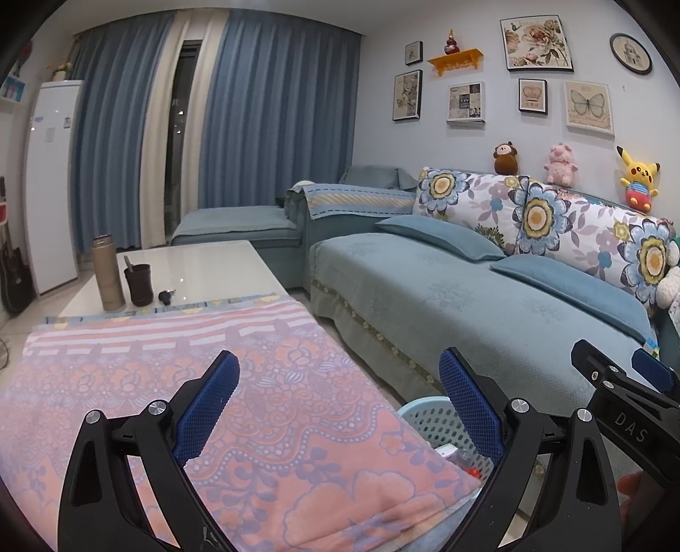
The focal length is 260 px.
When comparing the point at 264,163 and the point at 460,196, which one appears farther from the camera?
the point at 264,163

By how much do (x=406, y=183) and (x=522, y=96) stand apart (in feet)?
3.64

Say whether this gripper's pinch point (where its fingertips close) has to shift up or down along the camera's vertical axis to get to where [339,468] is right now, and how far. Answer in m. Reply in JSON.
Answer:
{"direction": "down", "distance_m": 0.172}

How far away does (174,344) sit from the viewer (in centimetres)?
40.6

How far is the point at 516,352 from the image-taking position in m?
0.45

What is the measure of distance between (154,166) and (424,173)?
7.074ft

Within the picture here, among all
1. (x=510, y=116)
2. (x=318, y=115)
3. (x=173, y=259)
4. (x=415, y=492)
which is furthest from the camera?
(x=318, y=115)

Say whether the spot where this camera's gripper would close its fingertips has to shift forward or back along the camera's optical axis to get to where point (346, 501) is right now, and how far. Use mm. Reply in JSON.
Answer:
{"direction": "forward", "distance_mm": 65}

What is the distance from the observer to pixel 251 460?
0.23 m

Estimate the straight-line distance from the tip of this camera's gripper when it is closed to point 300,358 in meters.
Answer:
0.31

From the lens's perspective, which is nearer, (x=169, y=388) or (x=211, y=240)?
(x=169, y=388)

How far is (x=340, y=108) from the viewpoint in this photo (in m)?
2.28

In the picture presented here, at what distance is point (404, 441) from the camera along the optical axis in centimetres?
27.4

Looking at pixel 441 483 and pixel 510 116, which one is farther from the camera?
pixel 510 116

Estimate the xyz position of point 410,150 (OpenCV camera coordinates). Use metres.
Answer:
(0.558, -1.030, 1.830)

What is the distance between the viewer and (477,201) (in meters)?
1.08

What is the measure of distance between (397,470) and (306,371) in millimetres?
213

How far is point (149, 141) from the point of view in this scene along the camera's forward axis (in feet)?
5.11

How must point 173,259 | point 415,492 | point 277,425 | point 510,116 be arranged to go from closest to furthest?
point 415,492 → point 277,425 → point 173,259 → point 510,116

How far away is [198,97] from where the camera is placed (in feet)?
5.39

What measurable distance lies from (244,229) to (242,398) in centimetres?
113.8

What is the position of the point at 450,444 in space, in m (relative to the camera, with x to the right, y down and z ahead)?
(0.277, 0.411, 0.522)

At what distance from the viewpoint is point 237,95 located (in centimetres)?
179.8

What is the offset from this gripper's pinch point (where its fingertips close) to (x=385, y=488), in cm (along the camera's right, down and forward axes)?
(4.8, 18.6, 8.0)

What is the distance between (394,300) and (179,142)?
92.20 inches

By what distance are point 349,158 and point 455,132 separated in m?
1.33

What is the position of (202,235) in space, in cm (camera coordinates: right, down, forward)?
(-69.2, -23.1, 118.2)
